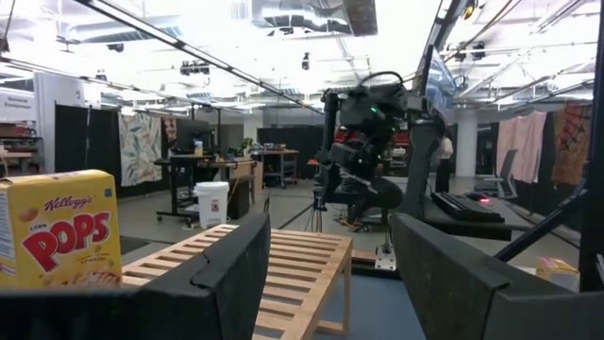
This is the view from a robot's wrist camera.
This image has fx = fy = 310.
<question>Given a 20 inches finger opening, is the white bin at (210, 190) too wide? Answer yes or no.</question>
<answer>no</answer>
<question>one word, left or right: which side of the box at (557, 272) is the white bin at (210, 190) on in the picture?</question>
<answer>left</answer>
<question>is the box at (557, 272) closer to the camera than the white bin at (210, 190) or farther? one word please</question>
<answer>closer</answer>
